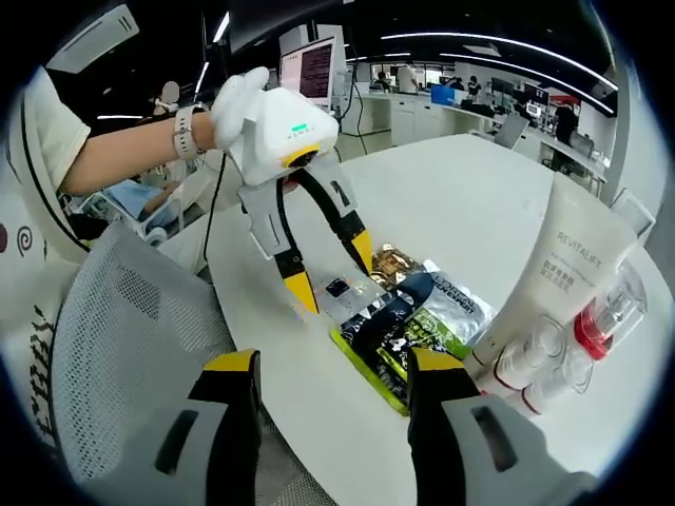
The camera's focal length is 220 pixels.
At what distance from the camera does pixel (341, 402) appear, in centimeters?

roughly 16.6 centimeters

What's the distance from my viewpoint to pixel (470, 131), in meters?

roughly 2.077 meters

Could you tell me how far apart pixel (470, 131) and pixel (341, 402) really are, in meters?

roughly 3.043 meters

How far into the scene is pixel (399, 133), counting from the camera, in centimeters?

roughly 253.0 centimeters

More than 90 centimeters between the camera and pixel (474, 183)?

no

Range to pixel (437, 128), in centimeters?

roughly 204.7 centimeters

